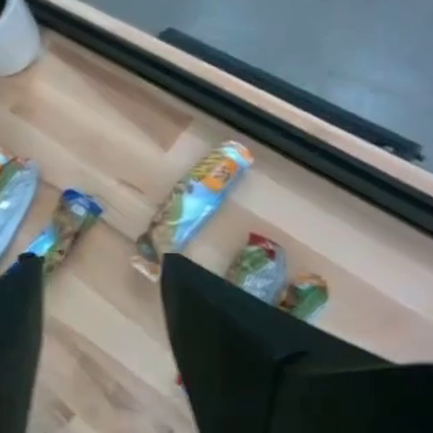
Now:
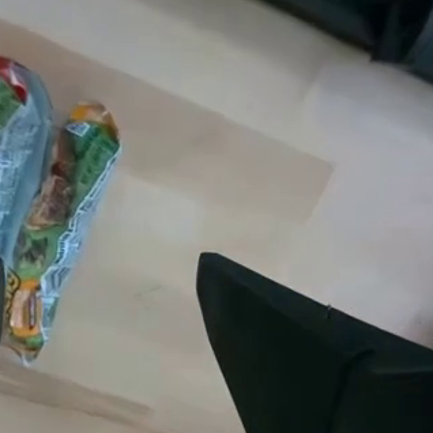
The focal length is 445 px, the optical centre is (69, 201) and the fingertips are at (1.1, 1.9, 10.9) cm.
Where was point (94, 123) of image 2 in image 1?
[313, 283]
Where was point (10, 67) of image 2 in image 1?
[266, 242]
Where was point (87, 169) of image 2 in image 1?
[304, 307]
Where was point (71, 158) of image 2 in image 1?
[294, 300]
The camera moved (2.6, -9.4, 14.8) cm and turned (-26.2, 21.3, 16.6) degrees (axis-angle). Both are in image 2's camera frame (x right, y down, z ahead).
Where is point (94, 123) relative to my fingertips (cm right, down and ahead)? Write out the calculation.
Same point in image 1: (313, 283)
Lens distortion: small
Corrected for the turn = (313, 283) rotated by (26.2, -21.3, -16.6) degrees = (116, 32)
Disparity in y = 32 - 123 = -91 px
Pixels from centre = 32 - 201 = -169 px
Depth = (focal length * move down - pixels from centre * move ahead) / disparity = (445 * (-9.4) - (-169) * 14.8) / (-91) = (-4183 - (-2501.2)) / (-91) = -1681.8 / (-91) = 18.5 cm
Right of the camera = (x - centre x) * depth / focal length = (94 - 69) * 18.5 / 445 = 1.0 cm
Down from the camera = (y - centre y) * depth / focal length = (123 - 201) * 18.5 / 445 = -3.2 cm
Offset = (right, down, depth) - fingertips = (1.0, -3.2, 18.5) - (1.1, 1.9, 10.9) = (-0.1, -5.1, 7.6) cm
Would the fingertips close on that exact spot? no
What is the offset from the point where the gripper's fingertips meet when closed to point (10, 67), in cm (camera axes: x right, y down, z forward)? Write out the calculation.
Same point in image 1: (266, 242)
Lens distortion: small
Corrected for the turn = (266, 242) rotated by (26.2, -21.3, -16.6) degrees = (70, 1)
Disparity in y = 1 - 67 = -66 px
Pixels from centre = 1 - 201 = -200 px
Depth = (focal length * move down - pixels from centre * move ahead) / disparity = (445 * (-9.4) - (-200) * 14.8) / (-66) = (-4183 - (-2960)) / (-66) = -1223 / (-66) = 18.5 cm
Right of the camera = (x - centre x) * depth / focal length = (10 - 69) * 18.5 / 445 = -2.5 cm
Down from the camera = (y - centre y) * depth / focal length = (67 - 201) * 18.5 / 445 = -5.6 cm
Offset = (right, down, depth) - fingertips = (-2.5, -5.6, 18.5) - (1.1, 1.9, 10.9) = (-3.6, -7.5, 7.6) cm
Would the fingertips close on that exact spot? no
